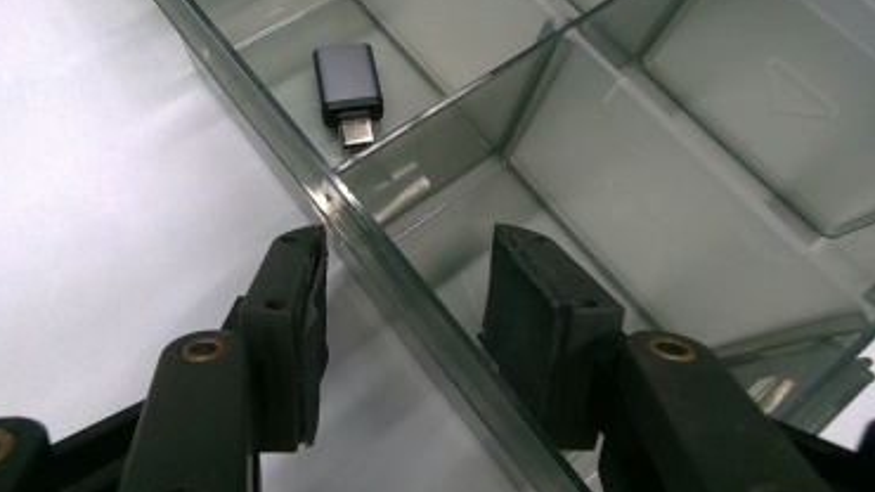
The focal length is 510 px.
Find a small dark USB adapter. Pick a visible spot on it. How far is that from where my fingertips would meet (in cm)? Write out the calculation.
Where the fingertips would meet: at (422, 299), depth: about 11.2 cm
Small dark USB adapter: at (344, 62), depth: about 12.1 cm
Forward = object depth - fingertip depth = 12.1 - 11.2 = 0.9 cm
Right of the fingertips: about -1.8 cm
Down from the fingertips: about -5.6 cm
Straight-line distance = sqrt(forward^2 + right^2 + down^2) = sqrt(0.9^2 + (-1.8)^2 + (-5.6)^2) = 6.0 cm
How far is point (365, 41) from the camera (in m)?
0.133
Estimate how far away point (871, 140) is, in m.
0.101
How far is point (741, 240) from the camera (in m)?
0.080
